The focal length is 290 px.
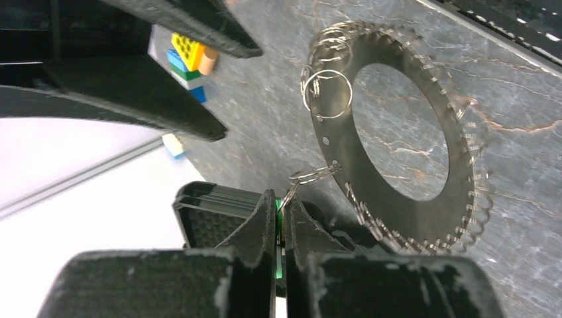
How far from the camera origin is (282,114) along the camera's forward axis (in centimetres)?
41.9

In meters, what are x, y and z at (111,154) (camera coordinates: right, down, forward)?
(-0.529, -0.018, 0.866)

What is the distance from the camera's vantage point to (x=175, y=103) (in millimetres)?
154

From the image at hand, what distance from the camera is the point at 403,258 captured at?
33mm

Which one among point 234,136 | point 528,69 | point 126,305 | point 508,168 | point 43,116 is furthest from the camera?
point 234,136

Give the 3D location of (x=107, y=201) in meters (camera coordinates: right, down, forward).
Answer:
(-0.513, 0.121, 0.822)

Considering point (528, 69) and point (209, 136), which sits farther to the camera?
point (528, 69)

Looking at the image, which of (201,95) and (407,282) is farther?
(201,95)

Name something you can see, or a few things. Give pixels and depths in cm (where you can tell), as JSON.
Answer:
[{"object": "keyring", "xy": [351, 169]}, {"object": "green tag", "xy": [278, 228], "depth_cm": 9.4}]

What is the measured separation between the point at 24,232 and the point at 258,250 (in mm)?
956

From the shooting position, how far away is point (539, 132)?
0.200 metres

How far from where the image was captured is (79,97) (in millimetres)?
130

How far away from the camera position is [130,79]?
151 mm

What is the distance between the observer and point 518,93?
198 mm

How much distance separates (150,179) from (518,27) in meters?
0.917

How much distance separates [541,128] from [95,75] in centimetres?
28.0

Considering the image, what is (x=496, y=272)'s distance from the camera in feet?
0.910

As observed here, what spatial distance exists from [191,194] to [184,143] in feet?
1.715
